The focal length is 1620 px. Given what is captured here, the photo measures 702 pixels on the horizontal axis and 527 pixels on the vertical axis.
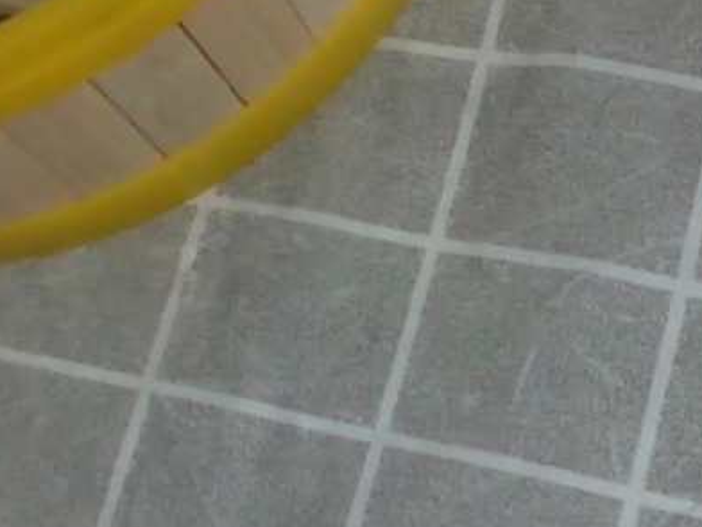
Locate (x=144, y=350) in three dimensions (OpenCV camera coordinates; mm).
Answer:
(-41, 17, 326)

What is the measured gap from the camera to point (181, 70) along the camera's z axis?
30.0 centimetres

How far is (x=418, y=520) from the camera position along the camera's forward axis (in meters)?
0.298

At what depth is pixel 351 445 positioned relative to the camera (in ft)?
1.008

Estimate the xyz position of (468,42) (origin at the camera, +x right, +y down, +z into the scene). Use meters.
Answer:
(0.024, -0.044, 0.330)

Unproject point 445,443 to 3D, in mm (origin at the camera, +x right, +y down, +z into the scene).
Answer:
(18, 34, 302)

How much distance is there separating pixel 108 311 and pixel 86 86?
59mm

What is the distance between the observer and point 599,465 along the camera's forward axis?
29.2 centimetres

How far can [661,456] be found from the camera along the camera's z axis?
0.952 feet

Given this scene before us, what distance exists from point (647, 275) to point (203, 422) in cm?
9.0

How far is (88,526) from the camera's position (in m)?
0.317

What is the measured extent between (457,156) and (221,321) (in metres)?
0.057

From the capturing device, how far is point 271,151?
1.096 feet

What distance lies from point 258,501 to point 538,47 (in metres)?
0.105

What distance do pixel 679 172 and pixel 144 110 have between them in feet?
0.331

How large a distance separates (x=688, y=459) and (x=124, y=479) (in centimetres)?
10.9

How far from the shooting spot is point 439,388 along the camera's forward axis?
30.6 centimetres

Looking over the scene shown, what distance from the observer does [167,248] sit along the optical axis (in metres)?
0.333
